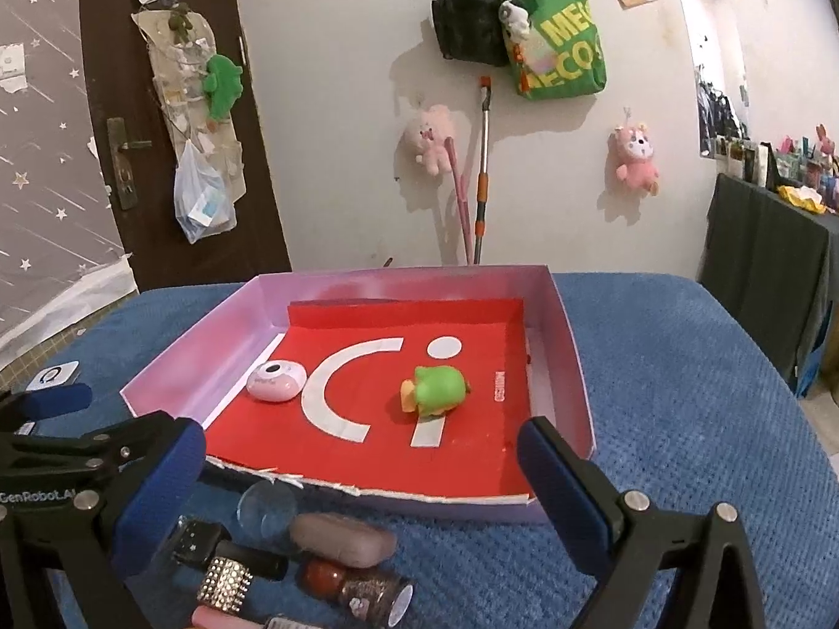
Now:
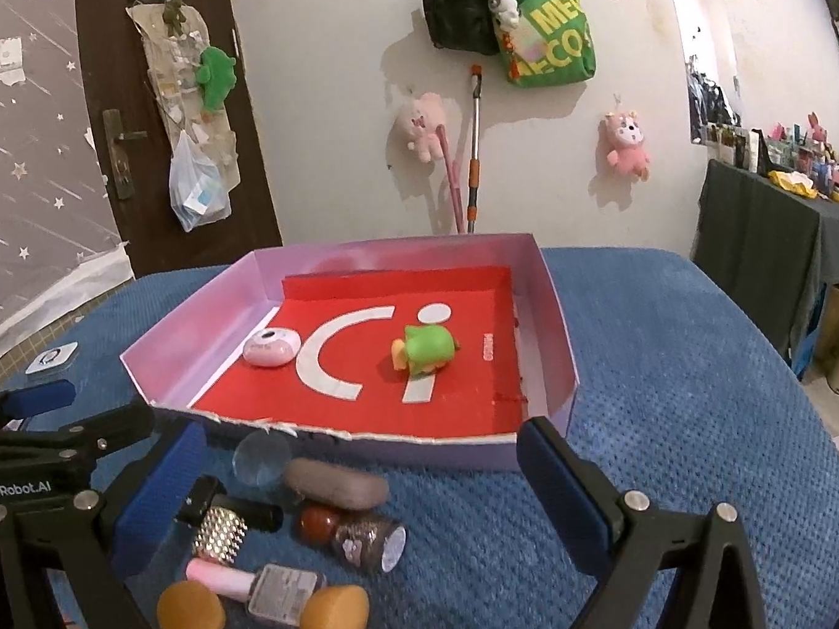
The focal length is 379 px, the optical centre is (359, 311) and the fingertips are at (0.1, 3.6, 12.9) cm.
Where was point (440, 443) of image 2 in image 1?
[450, 502]
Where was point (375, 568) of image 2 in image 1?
[380, 623]
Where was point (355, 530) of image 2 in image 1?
[362, 588]
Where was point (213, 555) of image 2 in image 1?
[218, 605]
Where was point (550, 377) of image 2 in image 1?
[562, 419]
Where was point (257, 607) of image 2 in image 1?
out of view
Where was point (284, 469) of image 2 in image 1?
[289, 524]
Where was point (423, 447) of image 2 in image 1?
[432, 505]
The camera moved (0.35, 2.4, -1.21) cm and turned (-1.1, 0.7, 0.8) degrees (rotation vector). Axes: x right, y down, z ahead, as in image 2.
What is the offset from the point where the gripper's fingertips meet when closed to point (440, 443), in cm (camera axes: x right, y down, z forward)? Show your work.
In image 1: (450, 502)
Lens distortion: too large to triangulate
Depth by eye ≈ 18.1 cm
Right of the camera ≈ 4.1 cm
Down from the camera ≈ 6.7 cm
Offset = (right, down, depth) - fingertips = (4.1, 6.7, 18.1) - (0.1, 3.6, 12.9) = (4.0, 3.1, 5.2) cm
Between the fingers? no
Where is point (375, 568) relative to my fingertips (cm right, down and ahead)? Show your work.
In image 1: (380, 623)
Lens distortion: too large to triangulate
Depth by eye ≈ 14.6 cm
Right of the camera ≈ 0.7 cm
Down from the camera ≈ 11.9 cm
Offset = (right, down, depth) - fingertips = (0.7, 11.9, 14.6) - (0.1, 3.6, 12.9) = (0.6, 8.3, 1.7) cm
Between the fingers? no
